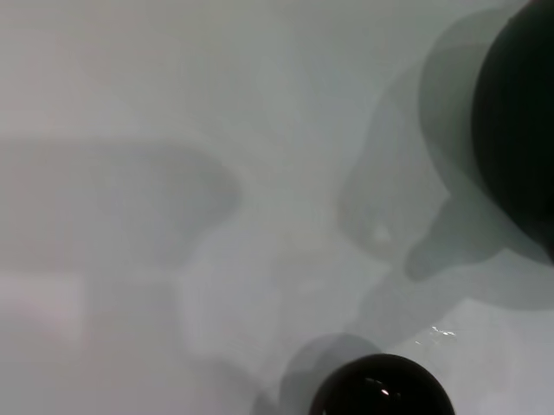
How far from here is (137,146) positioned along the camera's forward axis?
207 millimetres

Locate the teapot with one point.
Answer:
(519, 130)

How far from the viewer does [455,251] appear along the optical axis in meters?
0.223

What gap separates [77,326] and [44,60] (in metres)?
0.104

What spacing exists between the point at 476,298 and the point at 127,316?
5.46 inches

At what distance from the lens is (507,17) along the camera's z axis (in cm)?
26.3

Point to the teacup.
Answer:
(383, 386)

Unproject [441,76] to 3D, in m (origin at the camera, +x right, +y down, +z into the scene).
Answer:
(0.078, -0.062, 0.245)

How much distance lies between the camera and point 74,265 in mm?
190

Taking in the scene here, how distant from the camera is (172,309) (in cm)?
19.3

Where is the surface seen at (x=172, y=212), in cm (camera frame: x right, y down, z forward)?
(-3.8, 0.1, 20.2)

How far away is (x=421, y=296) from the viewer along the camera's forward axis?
0.214 meters

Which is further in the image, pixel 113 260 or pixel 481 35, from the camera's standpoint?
pixel 481 35

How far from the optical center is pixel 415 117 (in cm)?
23.7

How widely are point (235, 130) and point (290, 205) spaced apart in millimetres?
38

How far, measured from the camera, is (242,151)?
0.215 metres

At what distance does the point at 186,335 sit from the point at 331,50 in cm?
13.8
